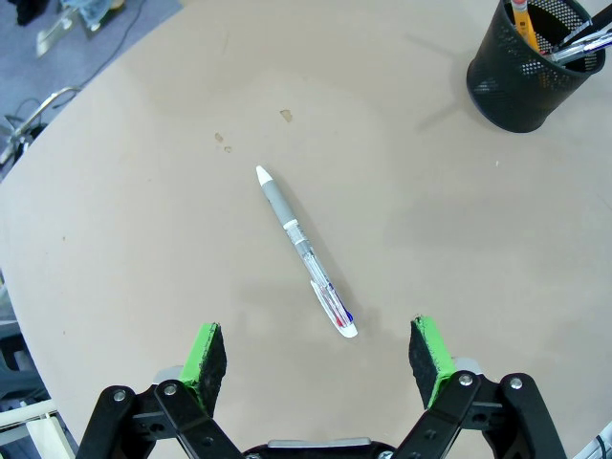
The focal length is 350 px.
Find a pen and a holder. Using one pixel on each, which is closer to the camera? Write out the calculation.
Pen: at (304, 251), depth ≈ 24.2 cm
Holder: at (529, 76), depth ≈ 16.8 cm
Depths: 16.8 < 24.2
Answer: holder
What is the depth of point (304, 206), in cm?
25.4
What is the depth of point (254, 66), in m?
0.274
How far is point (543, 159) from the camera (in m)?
0.231
